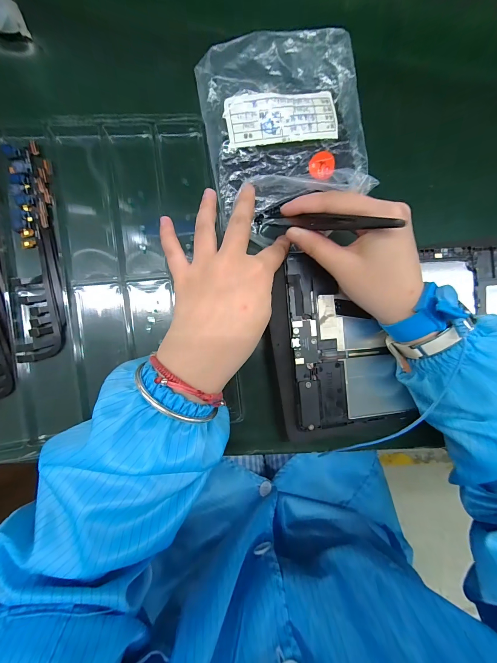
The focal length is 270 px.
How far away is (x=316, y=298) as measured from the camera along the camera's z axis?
23.1 cm

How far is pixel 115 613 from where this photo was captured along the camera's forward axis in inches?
6.98

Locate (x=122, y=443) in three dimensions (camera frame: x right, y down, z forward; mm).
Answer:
(-73, 64, 158)

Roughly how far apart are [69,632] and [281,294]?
0.257 m

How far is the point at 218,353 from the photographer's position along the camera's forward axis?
17.1 centimetres

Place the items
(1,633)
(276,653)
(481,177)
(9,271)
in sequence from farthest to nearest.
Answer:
(481,177), (9,271), (276,653), (1,633)

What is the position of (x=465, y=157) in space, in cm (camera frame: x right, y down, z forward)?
(23.6, -19.0, 29.8)

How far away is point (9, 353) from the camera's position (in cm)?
21.5

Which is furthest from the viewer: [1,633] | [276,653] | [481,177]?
[481,177]

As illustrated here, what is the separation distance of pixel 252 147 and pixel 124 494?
27.7cm

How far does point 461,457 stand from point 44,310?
1.180ft

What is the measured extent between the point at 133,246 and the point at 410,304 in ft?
0.722

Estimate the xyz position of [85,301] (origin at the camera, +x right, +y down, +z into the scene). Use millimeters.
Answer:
(-134, -24, 226)

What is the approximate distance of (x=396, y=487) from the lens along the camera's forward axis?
103.2cm

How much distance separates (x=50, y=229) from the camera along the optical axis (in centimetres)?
22.1

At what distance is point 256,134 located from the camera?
22.9 centimetres

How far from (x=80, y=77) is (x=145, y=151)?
0.686 ft

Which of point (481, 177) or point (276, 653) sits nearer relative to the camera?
point (276, 653)

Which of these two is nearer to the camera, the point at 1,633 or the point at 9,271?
the point at 1,633

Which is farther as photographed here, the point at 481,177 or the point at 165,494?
the point at 481,177

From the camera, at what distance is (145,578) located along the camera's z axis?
0.225 metres

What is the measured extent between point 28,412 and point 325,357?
9.68 inches

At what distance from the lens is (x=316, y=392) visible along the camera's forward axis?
0.229 meters
